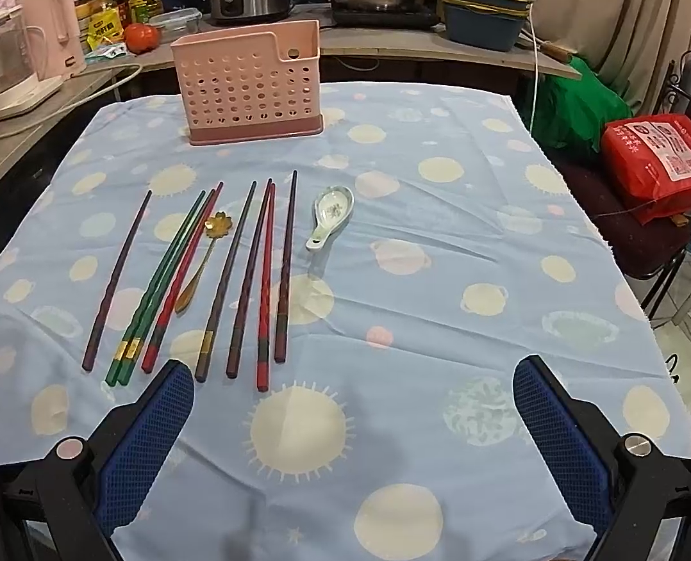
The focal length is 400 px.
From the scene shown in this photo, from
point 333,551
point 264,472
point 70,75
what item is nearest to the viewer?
point 333,551

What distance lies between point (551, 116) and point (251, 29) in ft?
2.74

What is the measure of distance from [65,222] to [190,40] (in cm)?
28.7

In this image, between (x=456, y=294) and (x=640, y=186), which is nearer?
(x=456, y=294)

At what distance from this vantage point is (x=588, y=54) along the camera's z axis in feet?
3.37

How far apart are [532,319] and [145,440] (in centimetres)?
28.8

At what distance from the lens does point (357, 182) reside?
1.374ft

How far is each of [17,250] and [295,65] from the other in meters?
0.41

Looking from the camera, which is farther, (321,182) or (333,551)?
(321,182)

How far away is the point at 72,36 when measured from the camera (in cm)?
56.6

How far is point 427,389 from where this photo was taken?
25.7 cm

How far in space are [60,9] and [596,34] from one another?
1.54 m

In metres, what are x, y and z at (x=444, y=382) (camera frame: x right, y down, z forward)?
(0.067, 0.070, 0.261)

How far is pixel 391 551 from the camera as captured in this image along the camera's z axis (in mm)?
185

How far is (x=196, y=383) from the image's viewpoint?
26.1 cm

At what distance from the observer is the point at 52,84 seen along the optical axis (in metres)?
0.56

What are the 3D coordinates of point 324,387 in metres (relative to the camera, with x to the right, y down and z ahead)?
(-0.014, 0.072, 0.260)

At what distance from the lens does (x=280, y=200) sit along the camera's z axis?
40.2cm

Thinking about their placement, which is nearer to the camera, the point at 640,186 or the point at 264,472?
the point at 264,472

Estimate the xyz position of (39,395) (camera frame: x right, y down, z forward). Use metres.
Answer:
(-0.246, 0.097, 0.240)

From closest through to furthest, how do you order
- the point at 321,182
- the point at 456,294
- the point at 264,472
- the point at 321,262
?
the point at 264,472 → the point at 456,294 → the point at 321,262 → the point at 321,182

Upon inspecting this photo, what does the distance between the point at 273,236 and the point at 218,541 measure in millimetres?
262

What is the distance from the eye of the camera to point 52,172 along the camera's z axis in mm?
650
